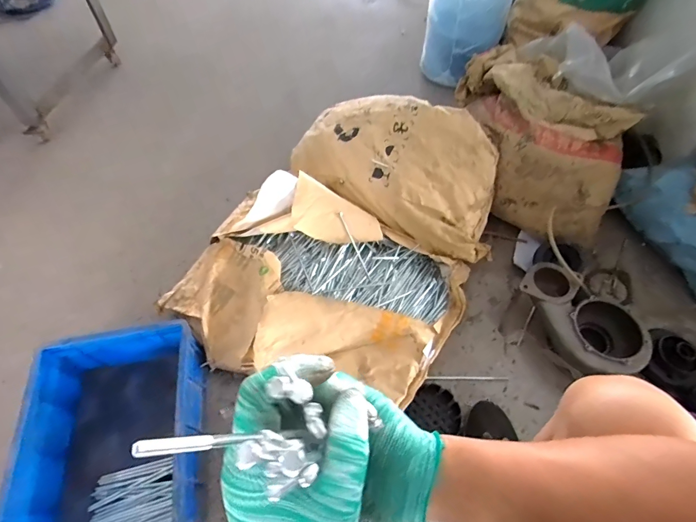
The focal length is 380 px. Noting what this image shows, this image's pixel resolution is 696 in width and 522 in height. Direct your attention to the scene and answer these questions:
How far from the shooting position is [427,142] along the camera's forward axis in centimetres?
92.1

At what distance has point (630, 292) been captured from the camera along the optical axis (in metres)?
0.992

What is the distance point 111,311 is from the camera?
932 millimetres

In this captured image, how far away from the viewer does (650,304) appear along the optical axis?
95.9cm

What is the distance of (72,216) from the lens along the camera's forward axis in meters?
1.136

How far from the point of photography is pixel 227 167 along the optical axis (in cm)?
120.9

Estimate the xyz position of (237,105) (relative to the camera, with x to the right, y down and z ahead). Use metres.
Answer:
(-0.354, -0.499, 1.210)

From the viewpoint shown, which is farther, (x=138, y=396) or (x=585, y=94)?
(x=585, y=94)

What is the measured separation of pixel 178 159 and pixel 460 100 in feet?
3.101

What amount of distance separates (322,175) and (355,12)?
1.318 metres

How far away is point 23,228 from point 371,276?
102.8 cm

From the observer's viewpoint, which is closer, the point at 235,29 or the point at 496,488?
the point at 496,488

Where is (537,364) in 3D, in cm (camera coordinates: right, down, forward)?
(43.4, 23.6, 86.0)

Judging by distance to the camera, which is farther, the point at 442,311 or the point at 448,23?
the point at 448,23

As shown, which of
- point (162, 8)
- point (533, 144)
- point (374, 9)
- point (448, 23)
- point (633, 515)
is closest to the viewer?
point (633, 515)

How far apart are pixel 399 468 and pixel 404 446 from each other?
0.018m

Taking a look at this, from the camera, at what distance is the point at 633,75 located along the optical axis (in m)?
1.029

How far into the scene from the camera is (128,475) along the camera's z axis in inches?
29.17

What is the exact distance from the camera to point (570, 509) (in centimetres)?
27.1

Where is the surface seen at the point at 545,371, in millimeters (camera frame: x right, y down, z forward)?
(445, 249, 850)

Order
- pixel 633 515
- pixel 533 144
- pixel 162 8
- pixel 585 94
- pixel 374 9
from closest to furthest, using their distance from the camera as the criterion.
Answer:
pixel 633 515 → pixel 533 144 → pixel 585 94 → pixel 162 8 → pixel 374 9

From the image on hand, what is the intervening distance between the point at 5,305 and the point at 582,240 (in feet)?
4.917

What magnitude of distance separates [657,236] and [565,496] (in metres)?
1.000
